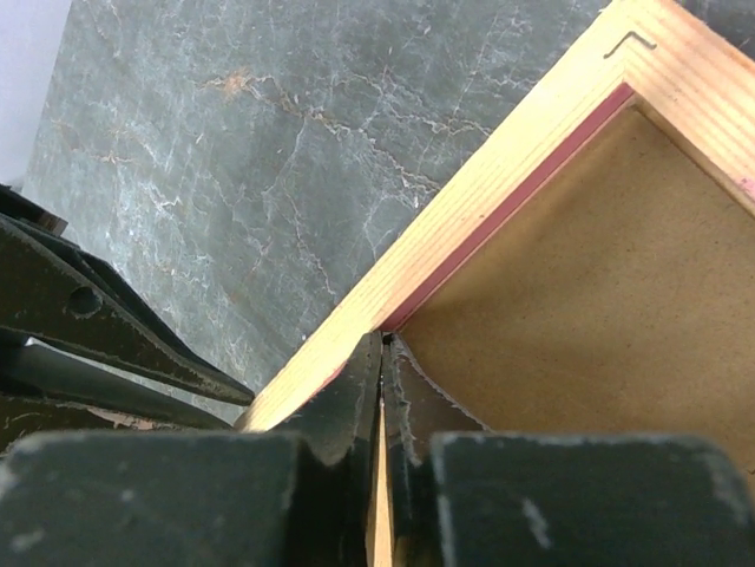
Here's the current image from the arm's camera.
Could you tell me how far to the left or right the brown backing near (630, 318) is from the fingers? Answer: From here, 0.056 meters right.
